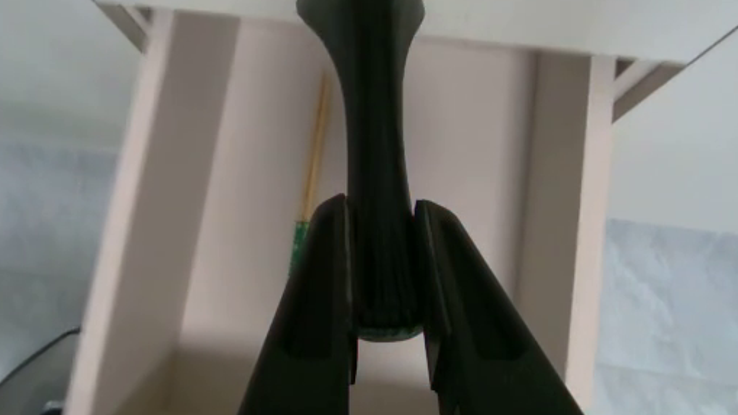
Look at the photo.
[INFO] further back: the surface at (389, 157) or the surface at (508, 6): the surface at (508, 6)
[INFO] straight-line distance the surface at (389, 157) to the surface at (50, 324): 39.3 inches
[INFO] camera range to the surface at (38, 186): 37.3 inches
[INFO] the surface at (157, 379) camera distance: 16.6 inches
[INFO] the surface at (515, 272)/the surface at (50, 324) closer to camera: the surface at (515, 272)
